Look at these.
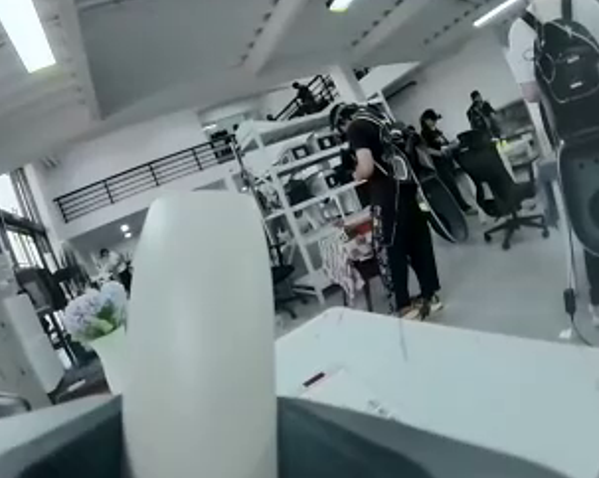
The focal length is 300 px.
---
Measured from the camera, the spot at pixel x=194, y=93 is 3.1 metres away.
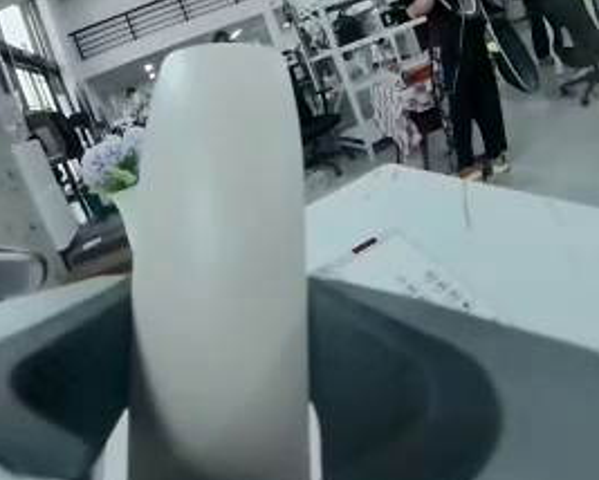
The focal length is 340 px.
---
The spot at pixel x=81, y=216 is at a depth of 3.6 metres.
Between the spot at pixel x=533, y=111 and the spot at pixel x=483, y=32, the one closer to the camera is the spot at pixel x=483, y=32.
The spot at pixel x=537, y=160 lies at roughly 1.9 metres from the camera.
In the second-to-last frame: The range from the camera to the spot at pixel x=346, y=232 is 2.3 metres.
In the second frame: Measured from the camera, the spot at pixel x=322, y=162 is 3.0 metres away.
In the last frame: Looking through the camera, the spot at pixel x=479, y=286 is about 0.4 metres away.
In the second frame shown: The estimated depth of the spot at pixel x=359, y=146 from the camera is 3.0 metres.
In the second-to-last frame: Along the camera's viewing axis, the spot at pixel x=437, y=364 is 0.5 metres out.
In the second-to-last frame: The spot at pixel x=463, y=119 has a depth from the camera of 4.8 metres.
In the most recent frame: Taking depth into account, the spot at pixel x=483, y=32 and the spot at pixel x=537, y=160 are 0.9 metres apart.
